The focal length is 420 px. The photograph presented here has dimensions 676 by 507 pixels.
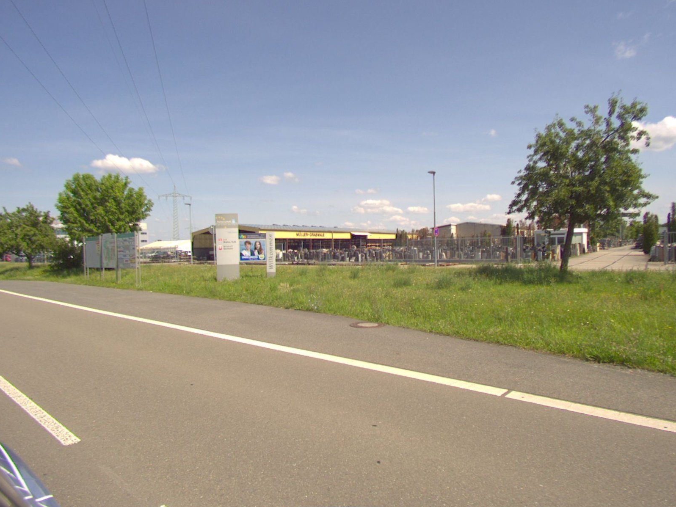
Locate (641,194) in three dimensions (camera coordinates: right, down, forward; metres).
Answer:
(9.23, -1.73, 12.68)

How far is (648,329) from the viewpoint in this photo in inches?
273

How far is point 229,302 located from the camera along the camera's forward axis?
14.6m

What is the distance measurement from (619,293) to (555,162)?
4567 mm

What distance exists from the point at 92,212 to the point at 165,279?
11.3m

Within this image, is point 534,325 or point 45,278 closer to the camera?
point 534,325

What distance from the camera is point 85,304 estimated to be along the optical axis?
14534 mm

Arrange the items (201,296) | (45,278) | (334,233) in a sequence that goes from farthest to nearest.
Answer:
(334,233)
(45,278)
(201,296)

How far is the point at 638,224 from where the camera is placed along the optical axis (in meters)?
12.0

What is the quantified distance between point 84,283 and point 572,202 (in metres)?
25.8

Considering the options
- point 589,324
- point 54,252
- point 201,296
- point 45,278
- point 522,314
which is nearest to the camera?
point 589,324

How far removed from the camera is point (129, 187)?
3271 cm

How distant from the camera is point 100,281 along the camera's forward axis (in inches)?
957

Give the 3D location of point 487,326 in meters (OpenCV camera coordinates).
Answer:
(3.16, 1.49, 8.84)

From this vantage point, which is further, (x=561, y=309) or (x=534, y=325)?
(x=561, y=309)

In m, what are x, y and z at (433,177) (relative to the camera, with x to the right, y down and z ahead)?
(6.59, -5.05, 28.91)

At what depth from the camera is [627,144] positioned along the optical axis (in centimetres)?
1248

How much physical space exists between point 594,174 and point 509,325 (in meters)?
6.81

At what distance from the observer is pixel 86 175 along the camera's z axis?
3057 cm

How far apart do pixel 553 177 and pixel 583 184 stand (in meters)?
1.15

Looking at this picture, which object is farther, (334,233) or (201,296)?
(334,233)

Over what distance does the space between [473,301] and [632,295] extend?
4050mm

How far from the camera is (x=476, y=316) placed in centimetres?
925
